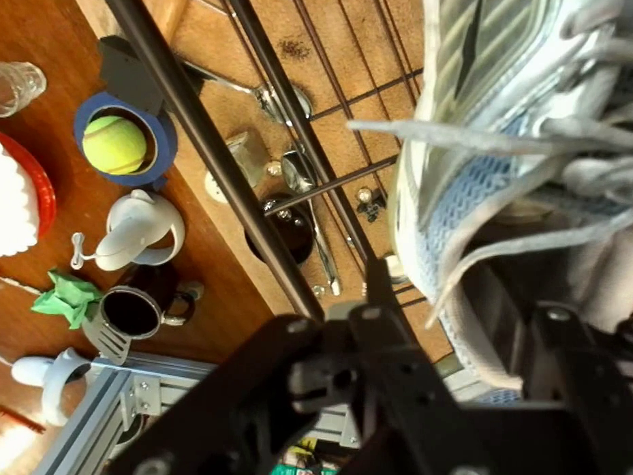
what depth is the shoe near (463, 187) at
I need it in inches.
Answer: 5.2 inches
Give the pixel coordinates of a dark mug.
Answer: (160, 286)
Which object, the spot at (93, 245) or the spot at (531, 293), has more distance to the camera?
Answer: the spot at (93, 245)
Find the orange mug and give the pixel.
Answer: no orange mug visible
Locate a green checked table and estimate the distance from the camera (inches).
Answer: green checked table not visible
